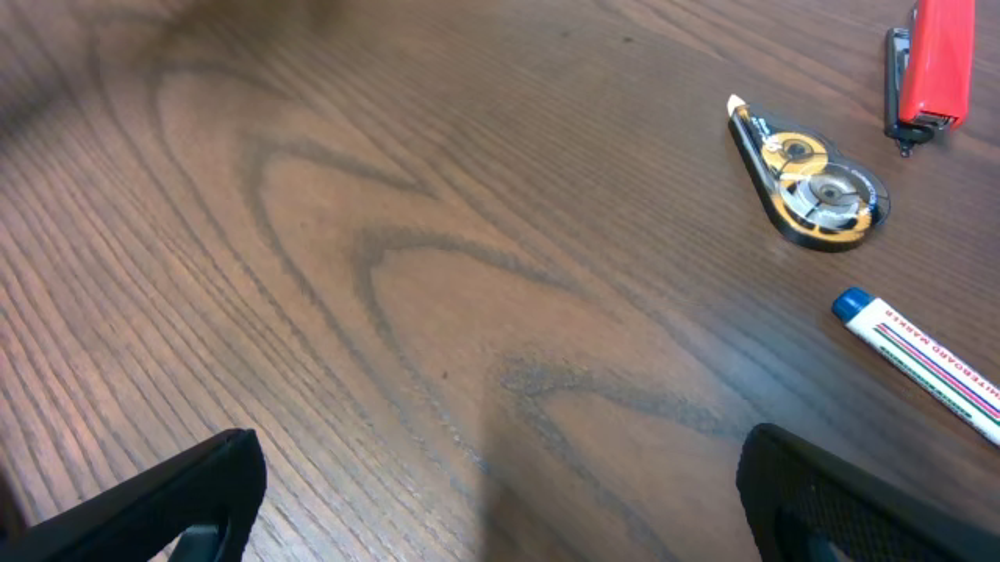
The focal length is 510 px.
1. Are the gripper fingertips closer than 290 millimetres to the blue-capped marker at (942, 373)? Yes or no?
yes
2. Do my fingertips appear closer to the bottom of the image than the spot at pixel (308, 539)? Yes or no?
no
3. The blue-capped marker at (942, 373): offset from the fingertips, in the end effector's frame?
right by 159 millimetres, down by 34 millimetres, forward by 78 millimetres
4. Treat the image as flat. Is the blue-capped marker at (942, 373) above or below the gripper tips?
above
